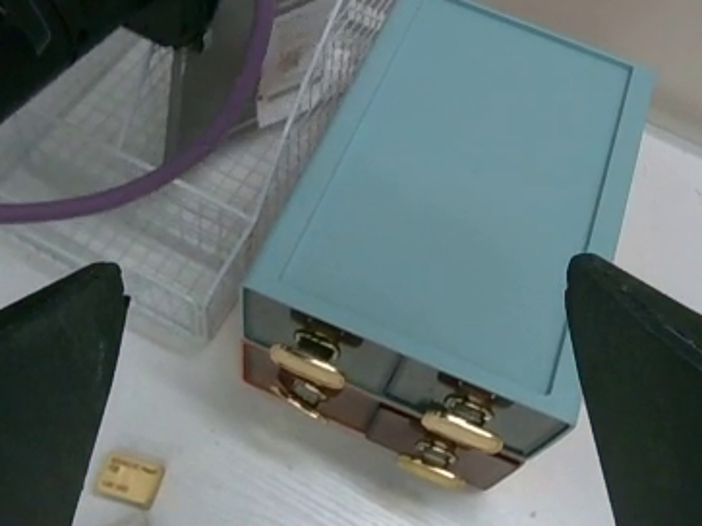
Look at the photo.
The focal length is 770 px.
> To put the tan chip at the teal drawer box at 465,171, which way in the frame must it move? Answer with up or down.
up
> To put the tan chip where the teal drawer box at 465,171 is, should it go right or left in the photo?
right
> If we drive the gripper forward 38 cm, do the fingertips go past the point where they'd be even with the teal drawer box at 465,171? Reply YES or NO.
YES
